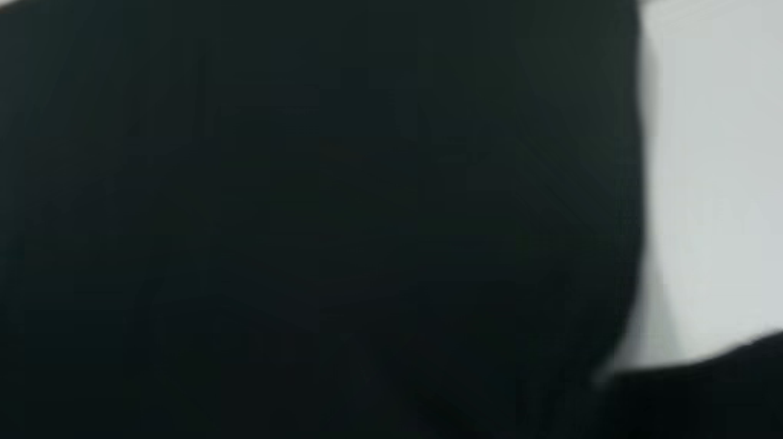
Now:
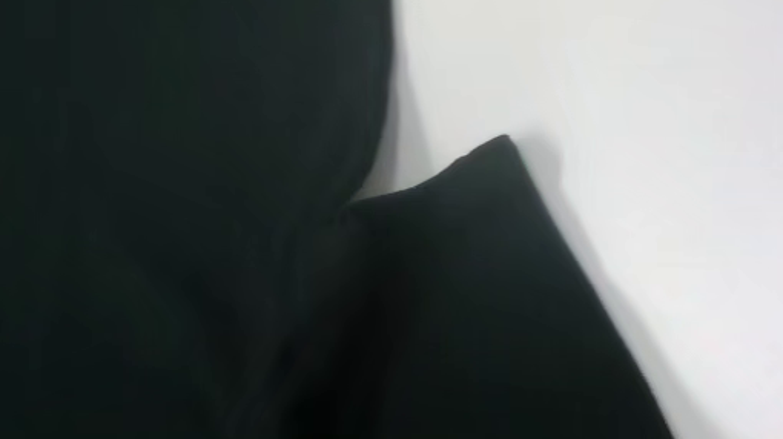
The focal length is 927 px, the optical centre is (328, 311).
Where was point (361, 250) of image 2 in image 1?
[611, 411]
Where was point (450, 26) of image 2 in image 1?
[700, 222]
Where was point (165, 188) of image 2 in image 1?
[428, 332]
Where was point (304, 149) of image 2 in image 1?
[558, 314]
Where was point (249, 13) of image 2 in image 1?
[513, 191]
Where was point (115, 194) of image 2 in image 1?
[384, 332]
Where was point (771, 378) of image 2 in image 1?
out of view
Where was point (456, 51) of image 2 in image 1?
[705, 244]
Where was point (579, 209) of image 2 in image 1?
out of view
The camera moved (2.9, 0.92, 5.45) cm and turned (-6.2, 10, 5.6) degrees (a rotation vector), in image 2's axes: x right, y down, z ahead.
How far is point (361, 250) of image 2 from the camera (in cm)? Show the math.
In image 1: (611, 411)
Lens distortion: small
Corrected for the turn = (611, 411) rotated by (6.2, -10, -5.6) degrees = (444, 289)
Parallax in x = 444 - 361 = 83 px
Pixels from centre = 444 - 328 = 116 px
Depth = (focal length * move right - pixels from centre * move ahead) / parallax = (927 * 2.9 - 116 * 5.45) / 83 = (2688.3 - 632.2) / 83 = 2056.1 / 83 = 24.8 cm
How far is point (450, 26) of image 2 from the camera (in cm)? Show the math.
In image 1: (700, 222)
Lens distortion: small
Corrected for the turn = (700, 222) rotated by (6.2, -10, -5.6) degrees = (513, 99)
Parallax in y = 99 - 26 = 73 px
Pixels from centre = 99 - 311 = -212 px
Depth = (focal length * move down - pixels from centre * move ahead) / parallax = (927 * 0.92 - (-212) * 5.45) / 73 = (852.84 - (-1155.4)) / 73 = 2008.24 / 73 = 27.5 cm
